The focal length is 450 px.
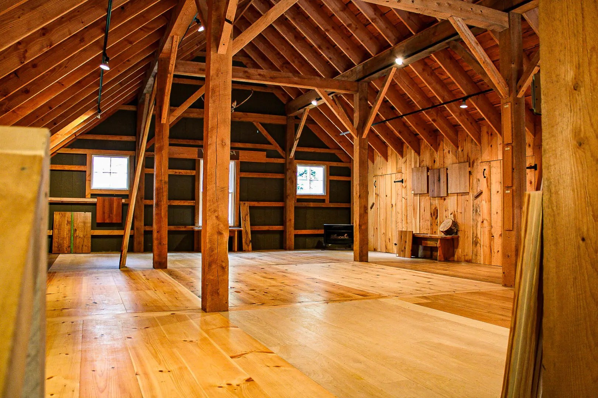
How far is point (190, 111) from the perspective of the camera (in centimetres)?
1098

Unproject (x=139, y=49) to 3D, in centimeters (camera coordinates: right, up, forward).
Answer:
(-242, 227, 676)

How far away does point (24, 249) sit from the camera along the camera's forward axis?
1.72 feet

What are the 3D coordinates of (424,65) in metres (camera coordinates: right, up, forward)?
(2.33, 2.48, 8.29)

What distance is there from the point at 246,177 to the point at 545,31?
10.8 m

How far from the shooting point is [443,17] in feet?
19.2

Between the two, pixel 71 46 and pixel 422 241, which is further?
pixel 422 241

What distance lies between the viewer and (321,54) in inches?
370

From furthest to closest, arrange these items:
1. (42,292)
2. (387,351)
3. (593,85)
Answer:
(387,351) > (593,85) > (42,292)

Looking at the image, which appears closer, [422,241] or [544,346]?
[544,346]

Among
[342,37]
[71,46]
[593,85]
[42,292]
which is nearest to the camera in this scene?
[42,292]

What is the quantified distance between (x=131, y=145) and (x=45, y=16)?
7.28 meters

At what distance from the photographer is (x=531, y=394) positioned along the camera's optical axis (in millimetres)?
1138

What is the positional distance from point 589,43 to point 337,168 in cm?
1174

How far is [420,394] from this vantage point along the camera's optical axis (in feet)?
6.89

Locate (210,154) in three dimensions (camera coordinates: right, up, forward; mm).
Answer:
(-798, 400, 4016)

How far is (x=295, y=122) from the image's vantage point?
12.0 m

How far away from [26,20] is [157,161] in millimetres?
3727

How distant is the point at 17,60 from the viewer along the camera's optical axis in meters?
4.08

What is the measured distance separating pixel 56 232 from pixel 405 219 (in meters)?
8.04

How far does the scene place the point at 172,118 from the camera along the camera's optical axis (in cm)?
746

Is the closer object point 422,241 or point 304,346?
point 304,346

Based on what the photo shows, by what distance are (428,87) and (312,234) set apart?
533cm
